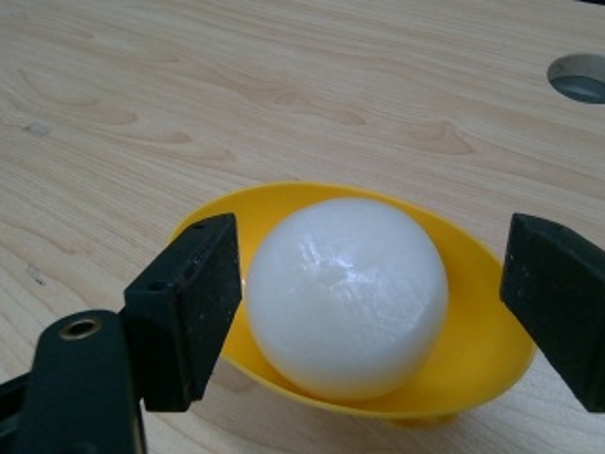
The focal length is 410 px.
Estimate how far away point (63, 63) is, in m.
0.330
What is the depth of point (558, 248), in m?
0.084
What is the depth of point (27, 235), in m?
0.233
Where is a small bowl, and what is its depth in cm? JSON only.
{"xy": [481, 354], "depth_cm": 13.0}
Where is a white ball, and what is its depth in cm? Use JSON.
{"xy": [348, 279], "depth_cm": 12.3}
